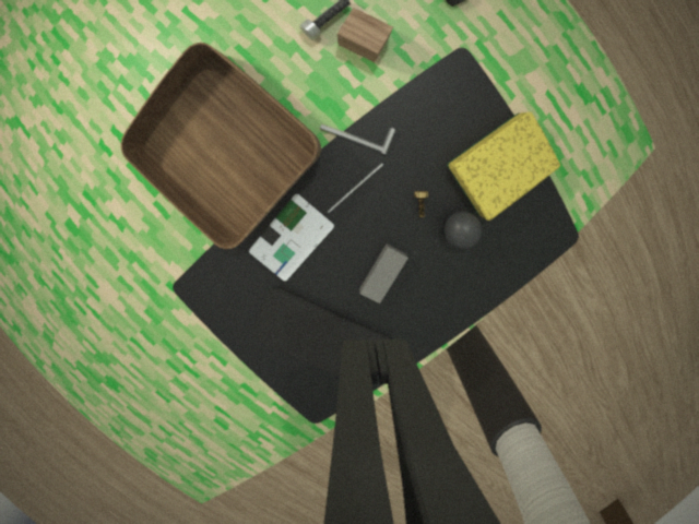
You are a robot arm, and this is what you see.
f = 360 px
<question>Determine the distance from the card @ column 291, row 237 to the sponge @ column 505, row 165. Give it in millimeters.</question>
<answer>approximately 239 millimeters</answer>
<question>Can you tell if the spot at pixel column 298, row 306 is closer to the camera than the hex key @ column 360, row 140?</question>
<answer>no</answer>
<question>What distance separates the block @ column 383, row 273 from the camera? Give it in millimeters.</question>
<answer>approximately 382 millimeters</answer>
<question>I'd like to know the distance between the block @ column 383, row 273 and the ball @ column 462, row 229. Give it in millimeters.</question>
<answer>approximately 97 millimeters</answer>
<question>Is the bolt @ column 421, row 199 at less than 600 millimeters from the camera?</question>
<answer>yes</answer>
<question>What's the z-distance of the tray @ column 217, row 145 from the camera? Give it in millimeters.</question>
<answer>approximately 346 millimeters</answer>
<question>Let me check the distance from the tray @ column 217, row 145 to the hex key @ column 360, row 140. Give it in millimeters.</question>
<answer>approximately 151 millimeters</answer>
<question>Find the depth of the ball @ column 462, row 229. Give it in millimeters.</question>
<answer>approximately 342 millimeters</answer>
